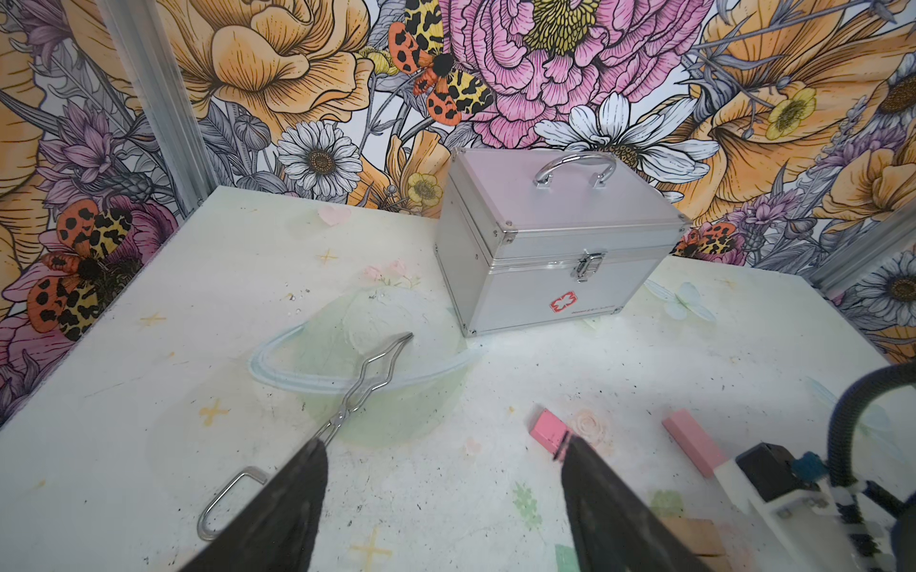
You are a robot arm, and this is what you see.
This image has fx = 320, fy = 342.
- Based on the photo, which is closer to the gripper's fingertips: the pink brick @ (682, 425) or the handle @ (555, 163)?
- The handle.
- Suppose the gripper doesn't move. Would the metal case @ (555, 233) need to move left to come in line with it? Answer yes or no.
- Yes.
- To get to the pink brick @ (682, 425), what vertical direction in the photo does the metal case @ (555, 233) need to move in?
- Down.
